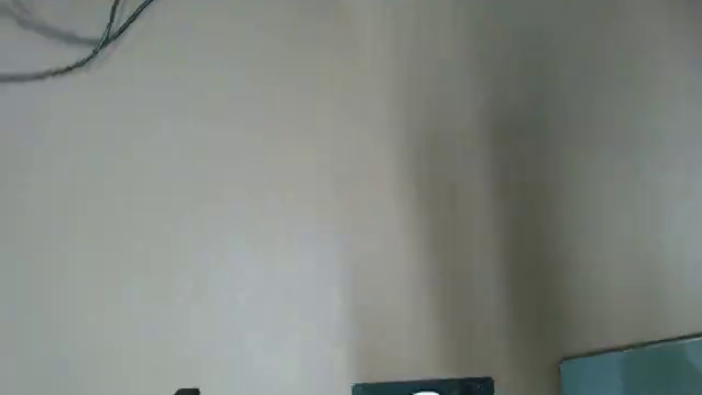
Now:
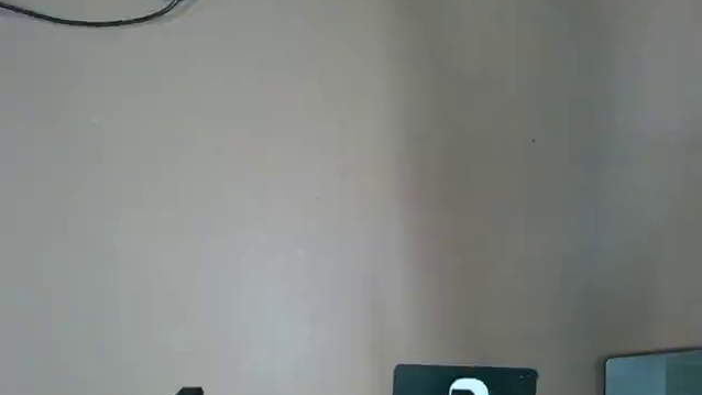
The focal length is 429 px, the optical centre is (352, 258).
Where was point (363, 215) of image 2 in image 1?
[306, 240]
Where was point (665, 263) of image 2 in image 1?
[609, 263]
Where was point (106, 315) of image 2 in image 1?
[65, 358]
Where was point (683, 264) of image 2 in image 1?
[627, 262]
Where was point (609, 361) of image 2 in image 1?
[563, 363]
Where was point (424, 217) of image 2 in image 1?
[366, 237]
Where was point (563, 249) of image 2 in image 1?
[507, 257]
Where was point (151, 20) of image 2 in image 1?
[81, 66]
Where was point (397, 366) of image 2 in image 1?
[354, 386]
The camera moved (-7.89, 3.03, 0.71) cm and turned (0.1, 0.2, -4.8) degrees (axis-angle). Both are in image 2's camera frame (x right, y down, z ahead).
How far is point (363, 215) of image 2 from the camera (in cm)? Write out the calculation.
Same point in image 1: (306, 240)
Lens distortion: small
Without the rotation = (306, 240) rotated by (-0.1, -0.2, 4.8) degrees = (306, 237)
Disparity in x = 306 - 363 = -57 px
Pixels from centre = 306 - 352 = -46 px
Depth = (focal length * move right - pixels from centre * move ahead) / disparity = (429 * (-7.89) - (-46) * 0.71) / (-57) = (-3384.81 - (-32.66)) / (-57) = -3352.15 / (-57) = 58.8 cm
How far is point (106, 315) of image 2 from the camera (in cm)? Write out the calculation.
Same point in image 1: (65, 358)
Lens distortion: small
Without the rotation = (65, 358) rotated by (-0.1, -0.2, 4.8) degrees = (55, 335)
Disparity in x = 55 - 106 = -51 px
Pixels from centre = 55 - 352 = -297 px
Depth = (focal length * move right - pixels from centre * move ahead) / disparity = (429 * (-7.89) - (-297) * 0.71) / (-51) = (-3384.81 - (-210.87)) / (-51) = -3173.94 / (-51) = 62.2 cm
